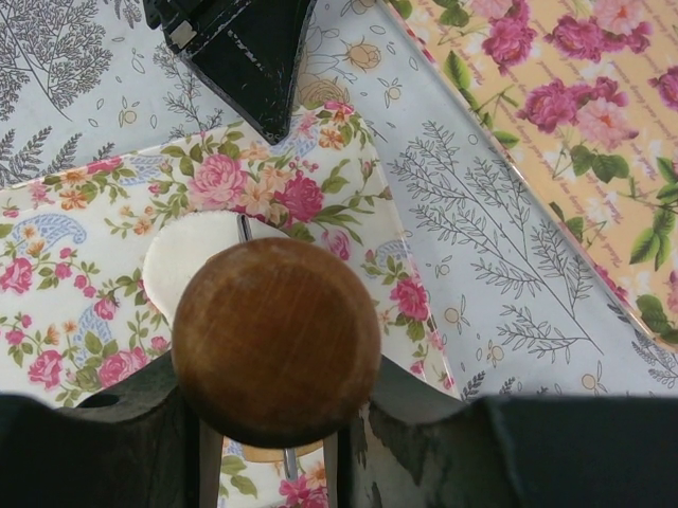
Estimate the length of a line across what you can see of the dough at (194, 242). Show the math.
True size ≈ 6.0 cm
Opposite edges: (149, 297), (220, 211)
Apparent size = sqrt((220 - 149)^2 + (297 - 211)^2) = 112 px
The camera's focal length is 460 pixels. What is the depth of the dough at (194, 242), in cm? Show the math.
Distance from the camera = focal length * true size / apparent size = 460 * 6.0 / 112 = 24.6 cm
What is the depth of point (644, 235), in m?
0.271
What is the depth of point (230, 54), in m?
0.211
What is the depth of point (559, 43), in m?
0.282
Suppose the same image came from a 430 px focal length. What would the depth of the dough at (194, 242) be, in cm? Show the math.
Distance from the camera = focal length * true size / apparent size = 430 * 6.0 / 112 = 23.0 cm
